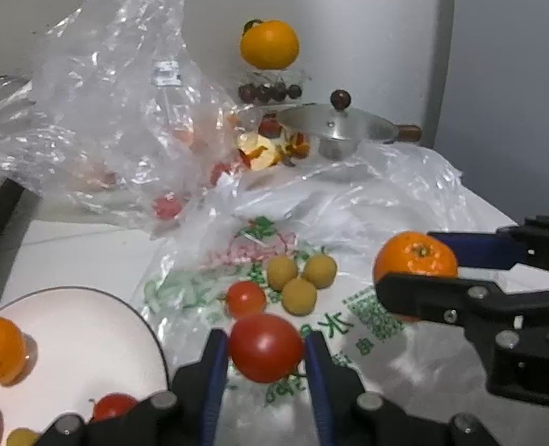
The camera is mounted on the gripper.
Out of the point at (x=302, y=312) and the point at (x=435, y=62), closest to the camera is the point at (x=302, y=312).
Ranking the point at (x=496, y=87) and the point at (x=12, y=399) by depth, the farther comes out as the point at (x=496, y=87).
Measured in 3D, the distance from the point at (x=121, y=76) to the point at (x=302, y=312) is 10.4 inches.
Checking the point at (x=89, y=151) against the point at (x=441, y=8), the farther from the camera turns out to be the point at (x=441, y=8).
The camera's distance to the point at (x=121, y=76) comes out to 10.2 inches.
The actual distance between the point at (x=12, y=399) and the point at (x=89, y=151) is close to 9.3 inches.
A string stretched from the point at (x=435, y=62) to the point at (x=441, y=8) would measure 7.0 inches.
